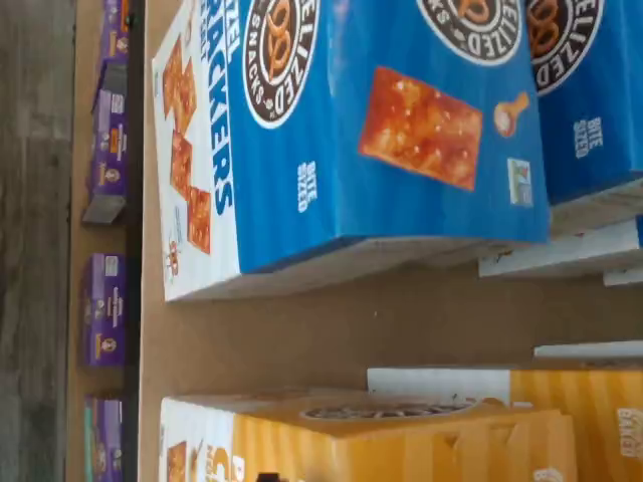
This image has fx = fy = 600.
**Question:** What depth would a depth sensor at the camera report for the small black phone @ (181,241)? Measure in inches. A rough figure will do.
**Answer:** No small black phone in this image

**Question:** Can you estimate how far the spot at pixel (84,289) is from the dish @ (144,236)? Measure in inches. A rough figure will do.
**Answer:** Not in view

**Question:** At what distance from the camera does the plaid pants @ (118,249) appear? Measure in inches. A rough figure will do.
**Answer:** Plaid pants not found

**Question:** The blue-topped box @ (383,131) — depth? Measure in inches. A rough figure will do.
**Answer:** 6 inches

